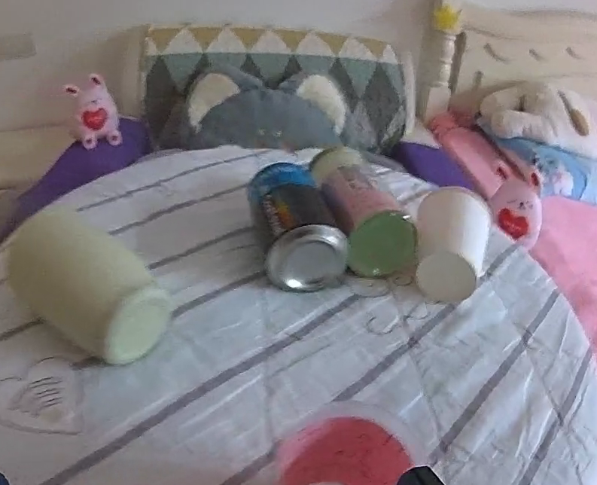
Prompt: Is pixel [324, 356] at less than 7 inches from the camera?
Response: No.

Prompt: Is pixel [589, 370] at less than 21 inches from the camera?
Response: Yes.

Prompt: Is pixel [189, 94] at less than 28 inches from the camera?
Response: No.

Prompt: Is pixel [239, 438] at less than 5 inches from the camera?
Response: No.

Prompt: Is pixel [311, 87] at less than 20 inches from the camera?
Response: No.

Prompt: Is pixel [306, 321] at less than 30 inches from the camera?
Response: Yes.

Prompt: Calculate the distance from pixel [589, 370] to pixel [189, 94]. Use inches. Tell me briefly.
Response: About 38.6 inches apart.

